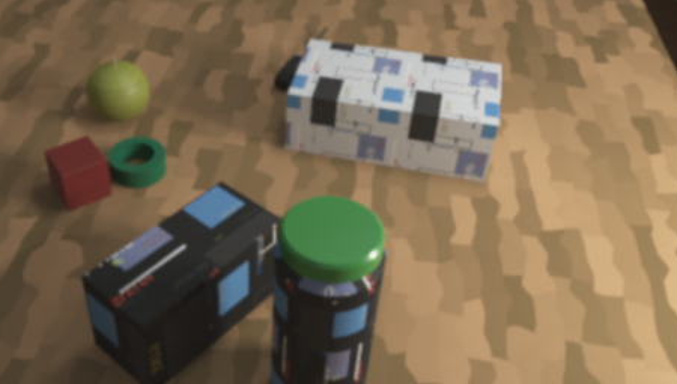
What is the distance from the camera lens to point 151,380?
1.621 ft

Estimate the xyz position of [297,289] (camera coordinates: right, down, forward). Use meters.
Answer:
(-0.023, 0.053, 0.419)

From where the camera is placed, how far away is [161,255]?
0.503 metres

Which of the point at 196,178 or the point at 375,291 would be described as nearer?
the point at 375,291

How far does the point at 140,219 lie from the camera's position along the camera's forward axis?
629 millimetres

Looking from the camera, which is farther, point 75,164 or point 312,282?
point 75,164

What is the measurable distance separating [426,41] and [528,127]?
6.91 inches

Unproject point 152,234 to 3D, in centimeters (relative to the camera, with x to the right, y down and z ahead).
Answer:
(-12.8, 2.9, 51.7)

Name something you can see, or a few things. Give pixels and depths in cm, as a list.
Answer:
- cube (78, 172): 61.0 cm
- box (182, 285): 48.5 cm

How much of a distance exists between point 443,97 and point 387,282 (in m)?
0.181

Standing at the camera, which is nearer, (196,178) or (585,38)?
(196,178)

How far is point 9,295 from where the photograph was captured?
0.556 metres

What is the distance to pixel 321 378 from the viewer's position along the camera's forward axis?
0.463 meters

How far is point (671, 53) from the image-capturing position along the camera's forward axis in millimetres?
2642

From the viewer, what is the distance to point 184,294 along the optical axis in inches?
18.89

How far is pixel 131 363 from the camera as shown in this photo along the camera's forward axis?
1.643 ft

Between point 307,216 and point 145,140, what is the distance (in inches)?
11.83

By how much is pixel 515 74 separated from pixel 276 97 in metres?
0.256
